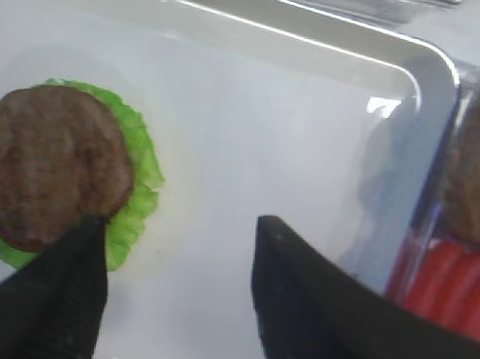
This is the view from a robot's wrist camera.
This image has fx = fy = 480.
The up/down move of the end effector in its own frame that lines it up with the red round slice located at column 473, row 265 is 71 mm down.
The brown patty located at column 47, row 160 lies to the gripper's left.
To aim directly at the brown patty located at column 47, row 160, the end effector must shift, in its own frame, down.
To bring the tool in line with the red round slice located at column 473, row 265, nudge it right.
